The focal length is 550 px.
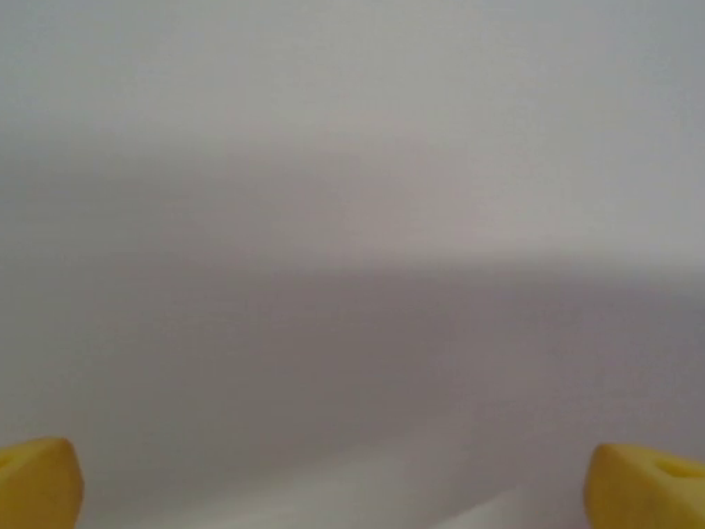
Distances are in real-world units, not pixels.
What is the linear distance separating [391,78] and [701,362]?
0.613ft

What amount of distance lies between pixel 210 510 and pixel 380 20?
0.170 metres

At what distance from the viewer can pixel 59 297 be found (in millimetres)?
125

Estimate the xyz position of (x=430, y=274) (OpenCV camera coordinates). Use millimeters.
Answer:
(26, 3, 182)

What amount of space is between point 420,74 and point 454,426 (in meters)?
0.125

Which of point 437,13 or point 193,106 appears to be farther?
point 437,13

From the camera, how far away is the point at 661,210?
10.31 inches

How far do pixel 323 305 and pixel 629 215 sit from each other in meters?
0.163

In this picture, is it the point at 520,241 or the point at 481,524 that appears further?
the point at 520,241

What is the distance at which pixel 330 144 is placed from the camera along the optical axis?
0.573ft

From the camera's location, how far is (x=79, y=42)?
0.465 ft

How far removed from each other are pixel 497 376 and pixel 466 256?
0.042 m

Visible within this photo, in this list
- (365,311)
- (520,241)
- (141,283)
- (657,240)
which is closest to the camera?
(141,283)

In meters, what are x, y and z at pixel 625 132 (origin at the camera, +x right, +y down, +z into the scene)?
(0.130, -0.062, 0.263)

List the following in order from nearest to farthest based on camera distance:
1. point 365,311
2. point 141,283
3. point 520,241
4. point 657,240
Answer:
point 141,283
point 365,311
point 520,241
point 657,240

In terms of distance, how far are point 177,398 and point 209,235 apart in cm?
4.3

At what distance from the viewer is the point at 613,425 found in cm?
20.8

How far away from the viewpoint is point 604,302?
0.224 m

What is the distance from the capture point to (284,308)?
0.152 m

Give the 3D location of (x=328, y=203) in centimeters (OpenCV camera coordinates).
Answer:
(-0.7, -1.9, 16.9)

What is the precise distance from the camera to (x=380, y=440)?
0.157m

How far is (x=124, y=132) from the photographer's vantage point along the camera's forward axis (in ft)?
0.466

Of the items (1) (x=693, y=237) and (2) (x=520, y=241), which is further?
(1) (x=693, y=237)
